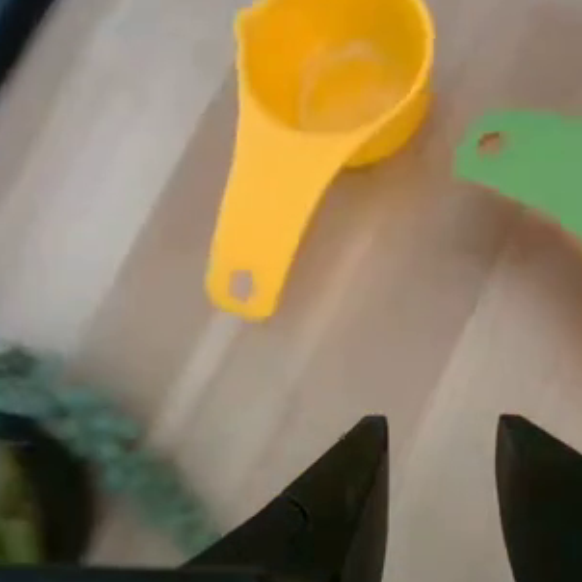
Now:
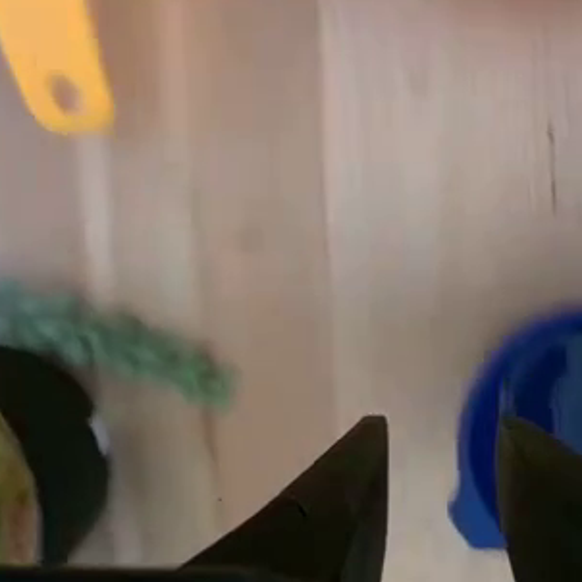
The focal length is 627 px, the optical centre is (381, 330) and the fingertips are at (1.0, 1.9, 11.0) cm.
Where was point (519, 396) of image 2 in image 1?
out of view
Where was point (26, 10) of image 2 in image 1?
[251, 218]
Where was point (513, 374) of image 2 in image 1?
out of view
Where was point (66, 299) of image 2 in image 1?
[134, 424]
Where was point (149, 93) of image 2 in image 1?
[293, 317]
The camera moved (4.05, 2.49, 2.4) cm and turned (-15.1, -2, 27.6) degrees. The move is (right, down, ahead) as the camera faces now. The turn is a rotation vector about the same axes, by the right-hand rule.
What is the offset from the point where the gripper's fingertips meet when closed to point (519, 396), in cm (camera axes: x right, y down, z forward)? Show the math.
Same point in image 1: out of view, so can't triangulate
Depth by eye ≈ 17.0 cm
Right of the camera = (x - centre x) · depth / focal length = (519 - 381) · 17.0 / 627 = 3.7 cm
Down from the camera = (y - centre y) · depth / focal length = (396 - 330) · 17.0 / 627 = 1.8 cm
From the fingertips = (right, down, depth) - fingertips = (3.7, 1.8, 17.0) - (1.0, 1.9, 11.0) = (2.7, -0.1, 6.0) cm
Between the fingers? no
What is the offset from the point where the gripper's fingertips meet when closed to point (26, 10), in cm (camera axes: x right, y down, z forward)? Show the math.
Same point in image 1: (251, 218)
Lens distortion: small
With the camera's turn undone = (251, 218) rotated by (15.1, 2, -27.6) degrees = (185, 119)
Disparity in x = 185 - 26 = 159 px
Pixels from centre = 185 - 381 = -196 px
Depth = (focal length · move right - pixels from centre · move ahead) / disparity = (627 · 4.05 - (-196) · 2.4) / 159 = (2539.35 - (-470.4)) / 159 = 3009.75 / 159 = 18.9 cm
Right of the camera ≈ -10.9 cm
Down from the camera ≈ -9.8 cm
From the fingertips = (right, down, depth) - fingertips = (-10.9, -9.8, 18.9) - (1.0, 1.9, 11.0) = (-11.9, -11.7, 7.9) cm
Between the fingers? no
